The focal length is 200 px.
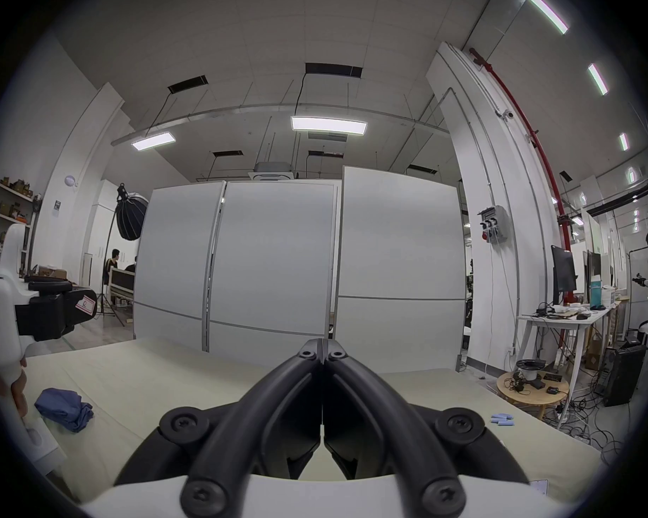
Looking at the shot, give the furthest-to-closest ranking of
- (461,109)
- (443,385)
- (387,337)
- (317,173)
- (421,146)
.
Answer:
(317,173), (421,146), (461,109), (387,337), (443,385)

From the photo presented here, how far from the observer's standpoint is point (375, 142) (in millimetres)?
5814

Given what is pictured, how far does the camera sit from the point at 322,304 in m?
1.476

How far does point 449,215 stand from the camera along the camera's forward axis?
1627 millimetres

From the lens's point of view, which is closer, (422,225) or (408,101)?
(422,225)

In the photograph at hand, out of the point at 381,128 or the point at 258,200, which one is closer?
the point at 258,200

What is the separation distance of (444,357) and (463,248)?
1.006 meters

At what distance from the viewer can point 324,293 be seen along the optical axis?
1.489 m

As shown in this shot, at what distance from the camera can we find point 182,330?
4.563 ft

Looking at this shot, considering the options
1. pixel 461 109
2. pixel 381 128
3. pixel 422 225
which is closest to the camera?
pixel 422 225

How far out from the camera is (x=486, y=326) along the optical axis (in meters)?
1.756

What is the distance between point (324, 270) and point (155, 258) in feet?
5.344

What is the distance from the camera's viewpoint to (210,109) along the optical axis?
157.87 inches

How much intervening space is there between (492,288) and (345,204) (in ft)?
6.315

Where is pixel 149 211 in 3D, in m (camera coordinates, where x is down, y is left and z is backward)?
(-0.507, 1.851, -1.555)

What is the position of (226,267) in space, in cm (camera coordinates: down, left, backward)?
(6.6, 79.1, -150.3)

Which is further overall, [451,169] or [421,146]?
[451,169]

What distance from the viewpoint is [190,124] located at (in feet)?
14.904

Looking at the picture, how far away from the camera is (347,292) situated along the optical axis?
58.60 inches

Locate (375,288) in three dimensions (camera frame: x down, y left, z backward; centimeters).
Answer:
(23.0, -39.5, -149.8)

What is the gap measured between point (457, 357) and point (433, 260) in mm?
939

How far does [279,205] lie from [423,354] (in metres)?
1.726

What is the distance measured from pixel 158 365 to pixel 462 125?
4177 mm
